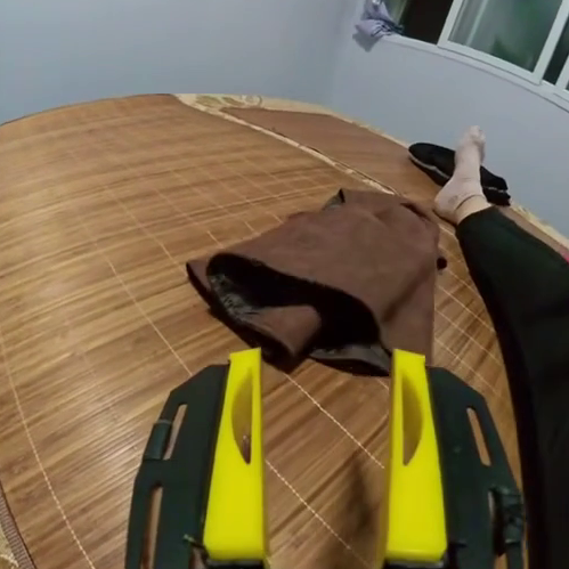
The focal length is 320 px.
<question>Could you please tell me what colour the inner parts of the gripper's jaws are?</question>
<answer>Bright yellow</answer>
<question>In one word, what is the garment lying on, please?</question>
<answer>Mat</answer>
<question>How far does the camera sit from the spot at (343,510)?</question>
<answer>about 0.187 metres</answer>
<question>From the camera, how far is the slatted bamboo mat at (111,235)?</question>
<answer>about 0.408 metres</answer>
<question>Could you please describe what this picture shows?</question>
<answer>A gripper with two jaws points at a brown garment lying on a slatted mat, with a person's outstretched leg on the right and a window in the background.</answer>
